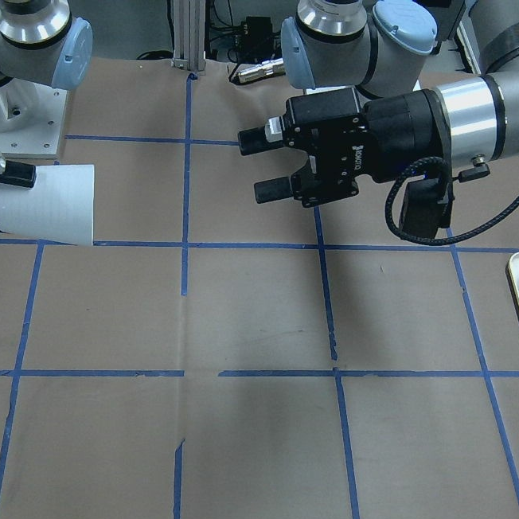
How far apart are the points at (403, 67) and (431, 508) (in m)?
0.716
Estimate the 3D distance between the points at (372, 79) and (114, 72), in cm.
54.1
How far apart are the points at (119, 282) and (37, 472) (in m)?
0.320
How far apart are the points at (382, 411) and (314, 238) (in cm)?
32.5
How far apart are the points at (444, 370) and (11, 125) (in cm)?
89.7
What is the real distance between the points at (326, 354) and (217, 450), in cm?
22.8
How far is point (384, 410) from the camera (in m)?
0.838
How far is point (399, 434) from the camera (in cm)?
82.3
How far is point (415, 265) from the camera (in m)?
0.974
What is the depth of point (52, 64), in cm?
90.0
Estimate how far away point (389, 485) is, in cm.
78.2
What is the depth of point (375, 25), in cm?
92.1
